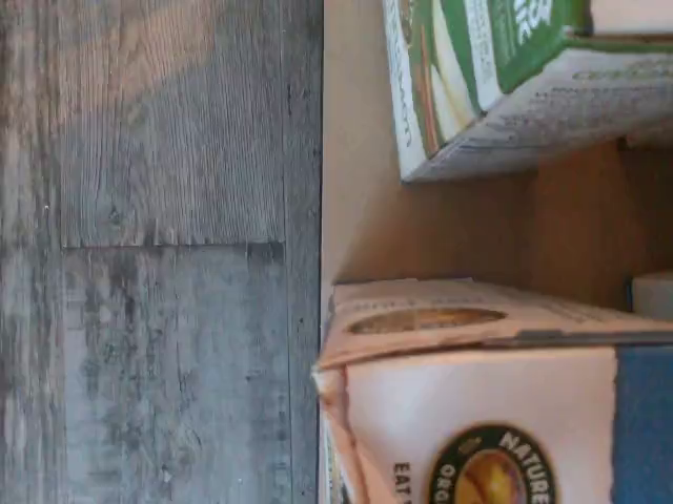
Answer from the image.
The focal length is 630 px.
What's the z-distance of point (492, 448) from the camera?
About 10.1cm.
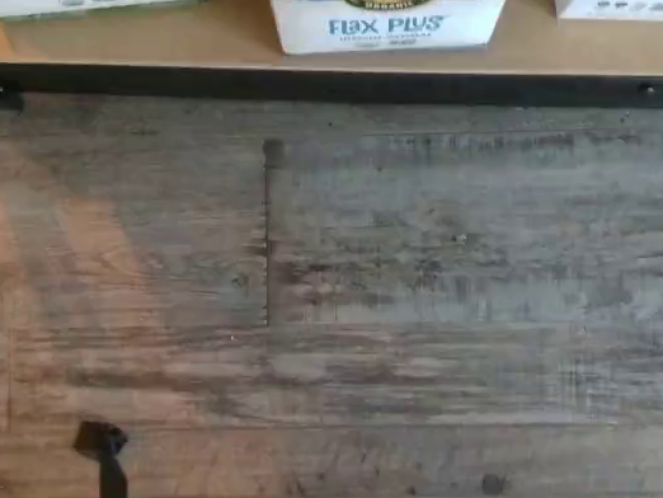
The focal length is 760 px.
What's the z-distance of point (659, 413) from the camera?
About 51.9cm.
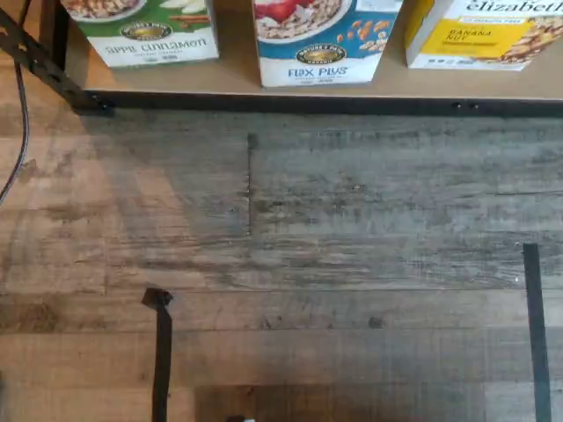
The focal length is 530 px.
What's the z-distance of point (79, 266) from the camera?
About 66.3cm.
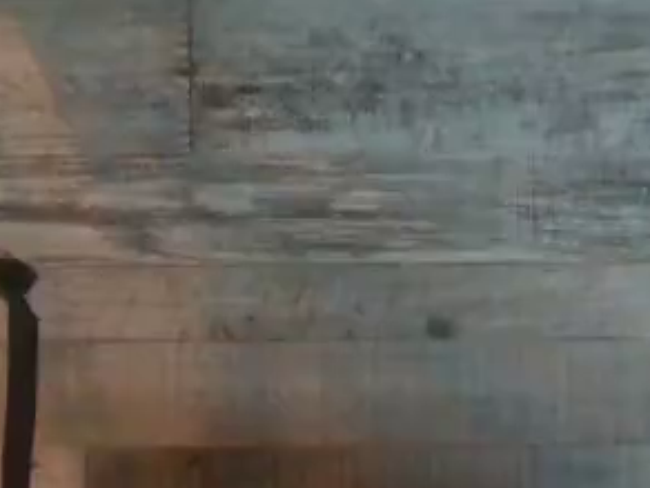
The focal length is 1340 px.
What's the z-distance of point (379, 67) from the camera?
About 83.9cm.
